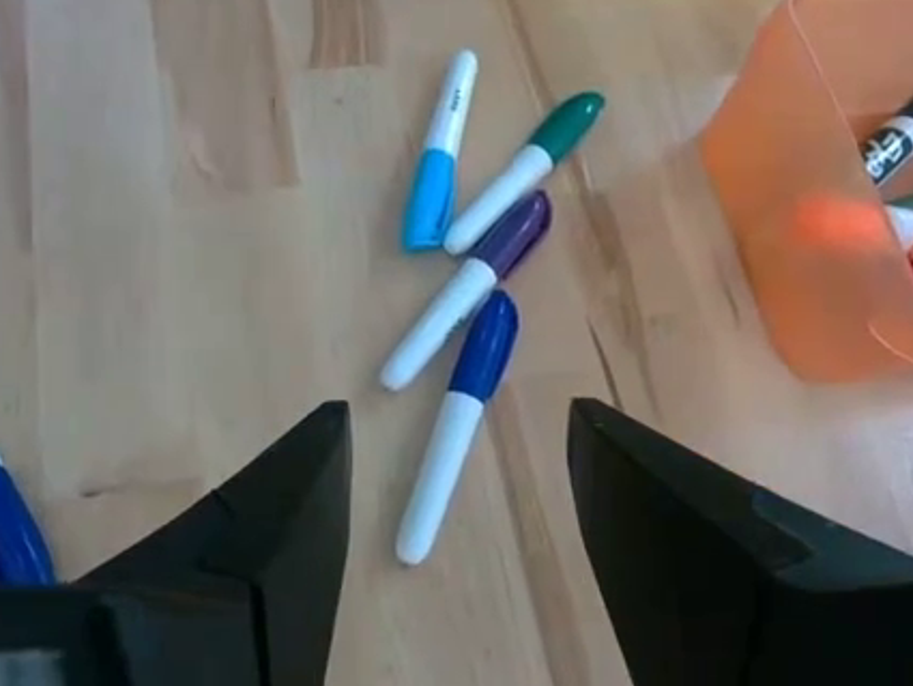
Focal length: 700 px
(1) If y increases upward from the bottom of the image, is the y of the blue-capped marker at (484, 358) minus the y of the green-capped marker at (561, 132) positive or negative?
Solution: negative
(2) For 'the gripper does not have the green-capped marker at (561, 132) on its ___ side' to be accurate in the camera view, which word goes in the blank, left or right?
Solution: left
